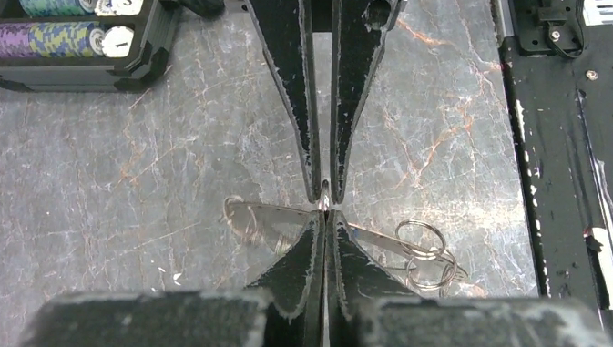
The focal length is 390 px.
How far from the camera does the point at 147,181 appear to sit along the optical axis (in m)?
0.424

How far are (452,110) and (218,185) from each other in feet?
0.825

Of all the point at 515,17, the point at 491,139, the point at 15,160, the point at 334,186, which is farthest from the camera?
the point at 15,160

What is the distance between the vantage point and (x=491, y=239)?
349mm

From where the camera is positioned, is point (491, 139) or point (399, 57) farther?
point (399, 57)

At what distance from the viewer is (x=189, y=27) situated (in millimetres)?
481

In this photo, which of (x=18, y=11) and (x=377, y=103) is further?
(x=18, y=11)

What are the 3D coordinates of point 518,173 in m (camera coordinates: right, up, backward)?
(0.205, 0.000, -0.367)

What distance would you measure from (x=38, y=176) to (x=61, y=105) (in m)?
0.087

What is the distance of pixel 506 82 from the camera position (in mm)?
400

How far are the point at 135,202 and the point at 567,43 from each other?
0.477 m

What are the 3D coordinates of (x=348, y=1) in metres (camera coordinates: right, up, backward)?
(0.013, 0.051, -0.116)

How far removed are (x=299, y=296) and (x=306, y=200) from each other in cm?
31.5

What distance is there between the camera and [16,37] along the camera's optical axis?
0.425 m

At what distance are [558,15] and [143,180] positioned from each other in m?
0.468

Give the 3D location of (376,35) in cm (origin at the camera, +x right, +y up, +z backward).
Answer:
(2.2, 4.3, -12.2)

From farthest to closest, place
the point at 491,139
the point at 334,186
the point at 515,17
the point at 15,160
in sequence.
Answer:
the point at 15,160, the point at 515,17, the point at 491,139, the point at 334,186

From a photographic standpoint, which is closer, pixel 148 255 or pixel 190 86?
pixel 148 255

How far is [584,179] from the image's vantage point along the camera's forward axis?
1.149ft

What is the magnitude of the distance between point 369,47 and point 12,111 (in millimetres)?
512

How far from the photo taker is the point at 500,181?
364 mm

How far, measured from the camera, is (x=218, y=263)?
0.384 metres

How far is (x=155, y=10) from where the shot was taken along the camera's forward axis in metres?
0.422
